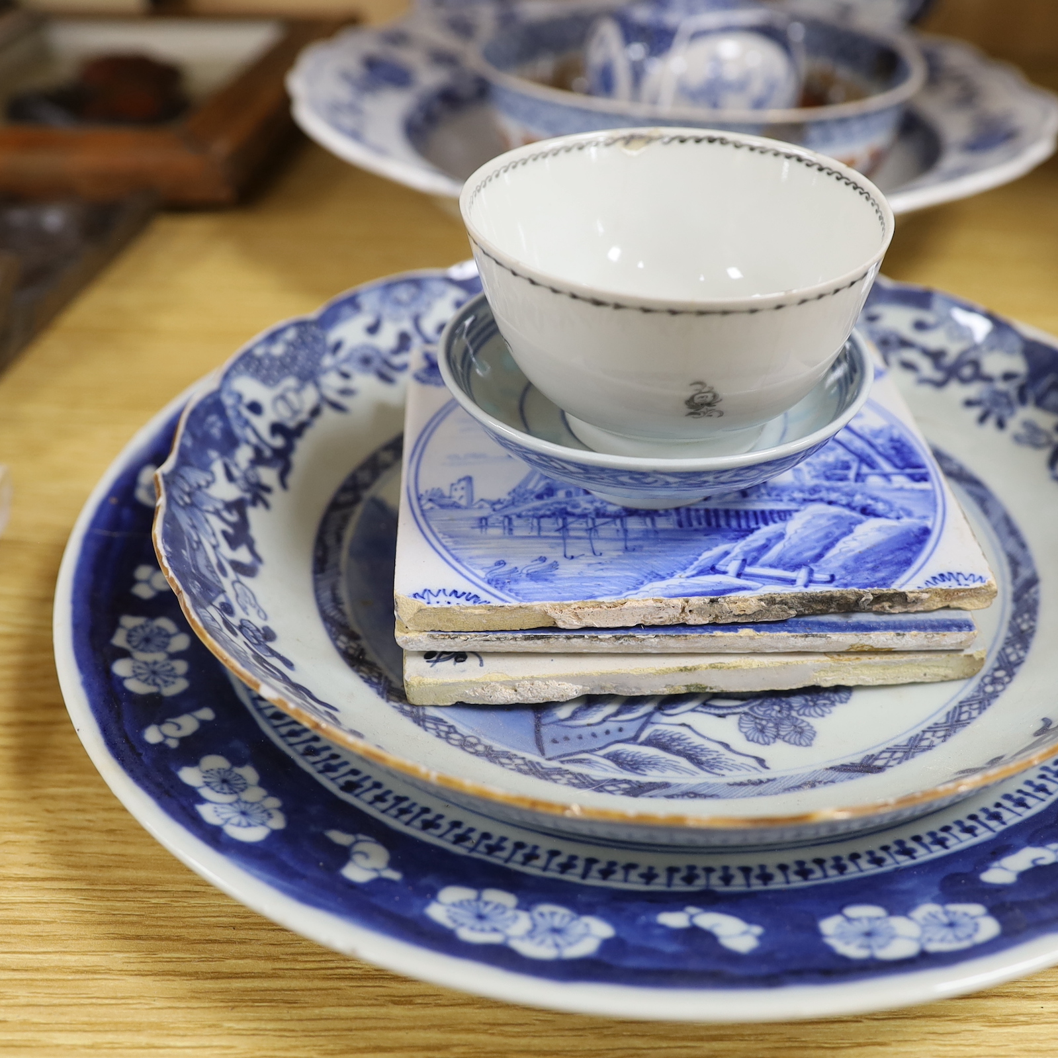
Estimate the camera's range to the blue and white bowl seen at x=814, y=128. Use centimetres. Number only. 53.3
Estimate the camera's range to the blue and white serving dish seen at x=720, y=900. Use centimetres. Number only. 29.2
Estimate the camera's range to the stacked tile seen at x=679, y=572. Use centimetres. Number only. 32.6
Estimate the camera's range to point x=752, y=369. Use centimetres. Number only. 31.2
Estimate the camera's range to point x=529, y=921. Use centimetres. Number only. 28.3
